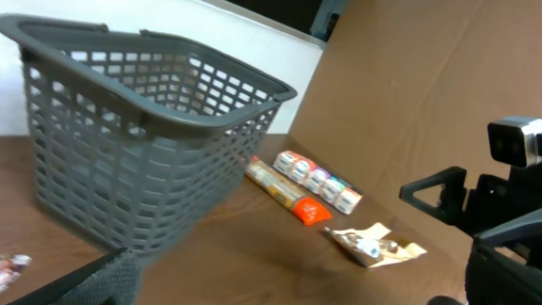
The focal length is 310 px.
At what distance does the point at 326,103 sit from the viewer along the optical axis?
3.687 feet

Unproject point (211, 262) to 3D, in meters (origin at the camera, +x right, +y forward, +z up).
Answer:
(-0.101, 0.525, -0.188)

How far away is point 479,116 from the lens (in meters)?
0.799

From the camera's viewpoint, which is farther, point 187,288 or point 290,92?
point 290,92

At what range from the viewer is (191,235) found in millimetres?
563

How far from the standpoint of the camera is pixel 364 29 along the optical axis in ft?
3.308

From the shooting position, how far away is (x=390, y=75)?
37.70 inches

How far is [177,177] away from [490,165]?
81.3cm

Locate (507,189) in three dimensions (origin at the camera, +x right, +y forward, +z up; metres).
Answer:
(0.246, 0.304, -0.039)

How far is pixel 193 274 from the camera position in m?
0.489

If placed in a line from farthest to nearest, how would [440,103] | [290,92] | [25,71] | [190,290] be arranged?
[440,103] > [290,92] > [190,290] > [25,71]

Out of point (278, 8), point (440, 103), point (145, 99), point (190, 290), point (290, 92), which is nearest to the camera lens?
point (145, 99)

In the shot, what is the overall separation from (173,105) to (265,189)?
1.000ft

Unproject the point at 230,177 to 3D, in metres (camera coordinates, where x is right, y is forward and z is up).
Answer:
(-0.074, 0.571, -0.046)

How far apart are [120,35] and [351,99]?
0.748m

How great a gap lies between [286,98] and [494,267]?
0.503 meters

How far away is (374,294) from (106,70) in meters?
0.652

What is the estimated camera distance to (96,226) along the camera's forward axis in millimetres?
436

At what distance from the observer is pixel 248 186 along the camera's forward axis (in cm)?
78.7

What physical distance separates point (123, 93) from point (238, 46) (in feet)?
2.021

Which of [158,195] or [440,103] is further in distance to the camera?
[440,103]

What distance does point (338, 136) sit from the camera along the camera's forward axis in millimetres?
1095

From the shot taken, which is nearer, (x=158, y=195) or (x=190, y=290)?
(x=158, y=195)
